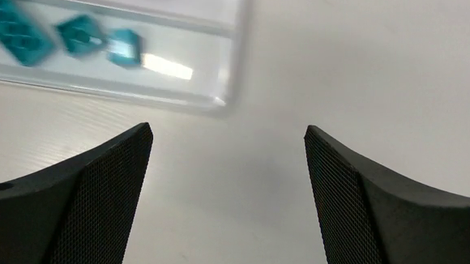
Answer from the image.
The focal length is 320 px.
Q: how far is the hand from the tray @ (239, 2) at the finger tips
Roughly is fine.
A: It measures 0.22 m.
